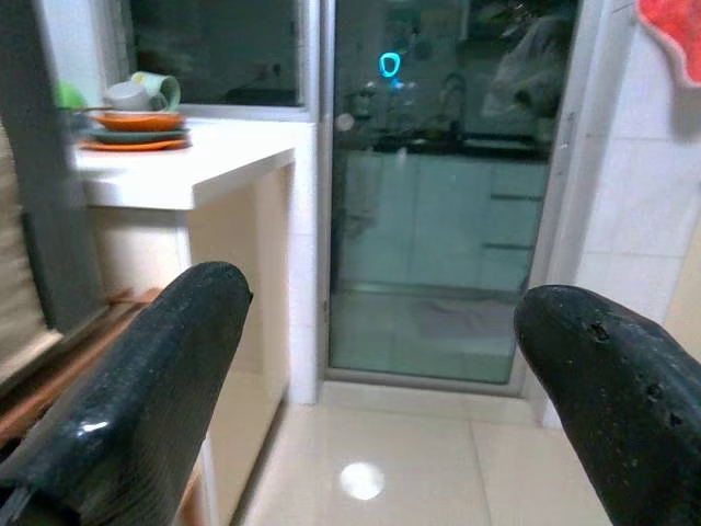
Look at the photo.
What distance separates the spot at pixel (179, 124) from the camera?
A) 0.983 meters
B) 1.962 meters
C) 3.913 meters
A

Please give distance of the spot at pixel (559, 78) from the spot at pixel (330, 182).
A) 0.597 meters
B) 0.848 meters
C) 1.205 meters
A

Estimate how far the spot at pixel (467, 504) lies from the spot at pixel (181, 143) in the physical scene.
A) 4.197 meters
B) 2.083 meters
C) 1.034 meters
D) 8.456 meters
C

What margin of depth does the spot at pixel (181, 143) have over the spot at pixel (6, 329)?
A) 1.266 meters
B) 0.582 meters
B

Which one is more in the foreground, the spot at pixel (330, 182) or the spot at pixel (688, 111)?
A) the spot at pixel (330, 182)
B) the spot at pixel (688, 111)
B

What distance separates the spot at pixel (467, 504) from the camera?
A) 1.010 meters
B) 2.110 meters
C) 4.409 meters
A

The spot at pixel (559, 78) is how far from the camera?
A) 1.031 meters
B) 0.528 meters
A

